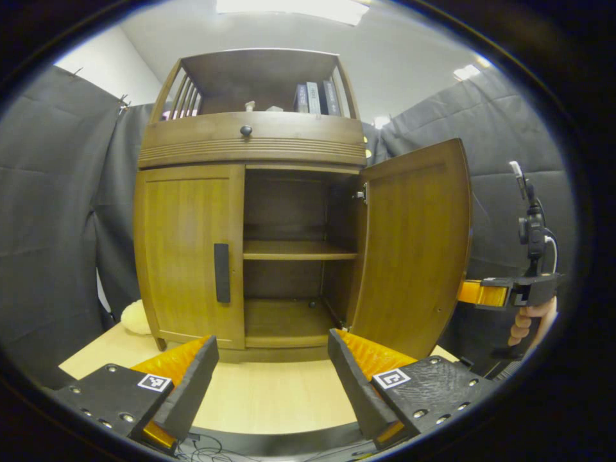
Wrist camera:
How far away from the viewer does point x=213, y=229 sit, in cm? Roughly 42.1 cm.
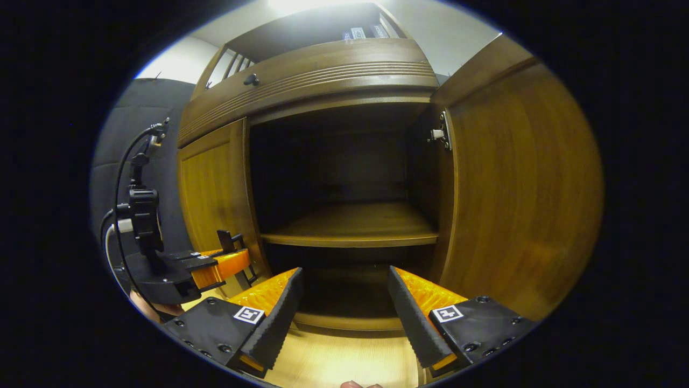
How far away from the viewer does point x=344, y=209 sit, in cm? Roughly 44.5 cm.
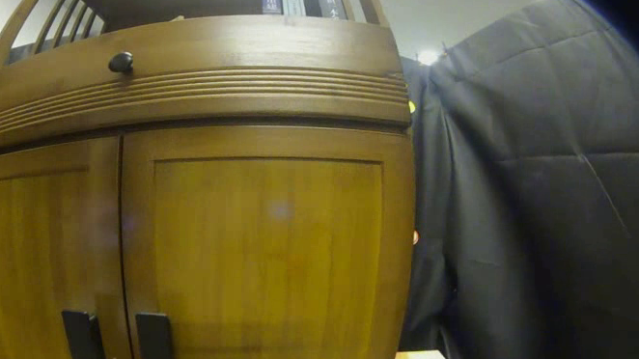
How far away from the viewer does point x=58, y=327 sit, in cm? Roughly 20.7 cm.
